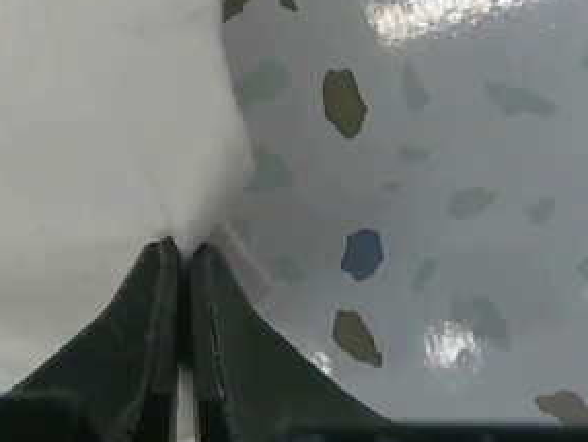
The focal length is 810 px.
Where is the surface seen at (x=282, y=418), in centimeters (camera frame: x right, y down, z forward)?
(-0.1, 1.8, 7.6)

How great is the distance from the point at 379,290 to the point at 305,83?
0.216 feet

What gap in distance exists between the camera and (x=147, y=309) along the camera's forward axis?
0.352ft

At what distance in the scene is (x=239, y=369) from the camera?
0.292 feet

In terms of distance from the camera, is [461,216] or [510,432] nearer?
[510,432]

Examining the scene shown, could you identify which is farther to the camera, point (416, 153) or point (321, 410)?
point (416, 153)

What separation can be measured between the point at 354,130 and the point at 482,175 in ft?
0.12

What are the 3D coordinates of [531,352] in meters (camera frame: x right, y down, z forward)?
(0.066, 0.036, 0.238)

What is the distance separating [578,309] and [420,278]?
4.3 centimetres

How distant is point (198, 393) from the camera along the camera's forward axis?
84mm

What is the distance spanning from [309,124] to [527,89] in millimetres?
62

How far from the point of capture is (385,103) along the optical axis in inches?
9.41

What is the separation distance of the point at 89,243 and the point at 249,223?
0.177ft

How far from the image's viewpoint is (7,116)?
23.6 centimetres

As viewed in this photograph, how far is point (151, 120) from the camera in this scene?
209 millimetres

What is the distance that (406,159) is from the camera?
23.9cm

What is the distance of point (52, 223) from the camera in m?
0.23

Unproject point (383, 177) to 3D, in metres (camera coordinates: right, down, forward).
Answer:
(0.026, -0.013, 0.242)

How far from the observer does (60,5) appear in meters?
0.22

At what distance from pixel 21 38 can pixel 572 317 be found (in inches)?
6.91

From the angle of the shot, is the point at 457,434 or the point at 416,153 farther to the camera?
the point at 416,153
